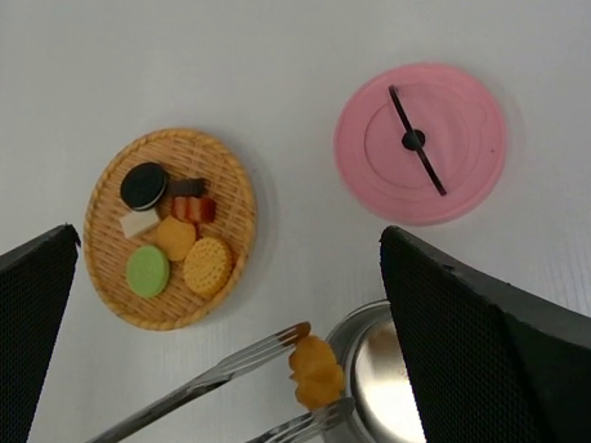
What depth would a depth sensor at the camera report for the food located at x=175, y=235? 445 millimeters
In this image, how far are the gripper's fingertips from the yellow biscuit located at x=206, y=268? 270 millimeters
The black cookie located at x=143, y=183 — how far ahead of the fingertips along the approach axis? 199 millimeters
which way to nudge the arm for the black cookie located at x=143, y=183, left or right left
Does the food located at x=175, y=235 lie on the left-hand or right-hand side of the gripper? left
